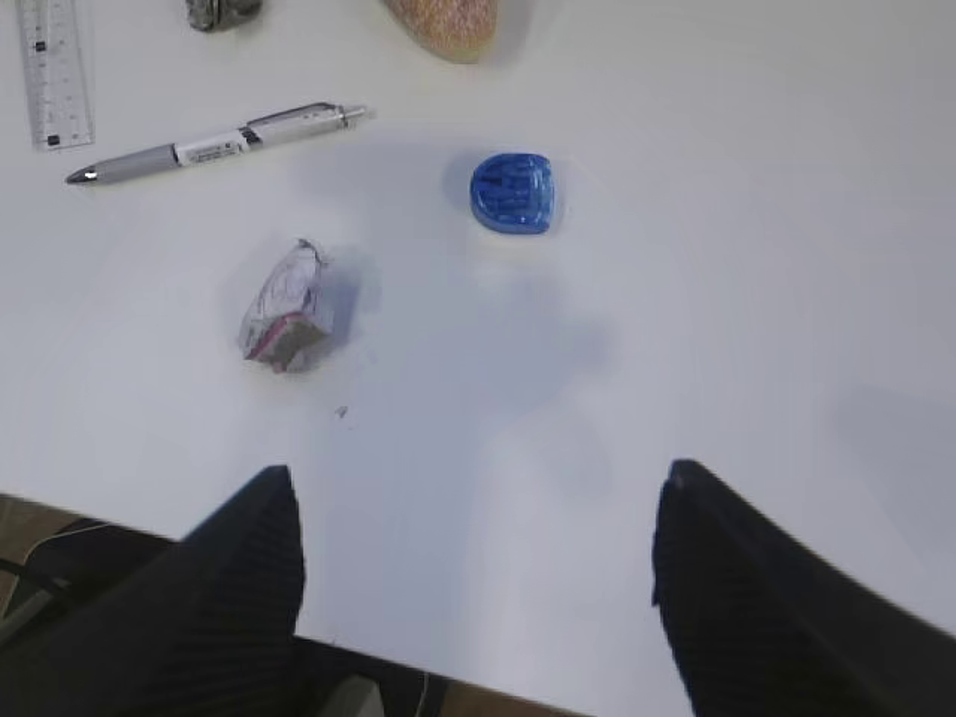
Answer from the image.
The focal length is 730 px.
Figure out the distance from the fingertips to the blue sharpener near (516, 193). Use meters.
roughly 0.24 meters

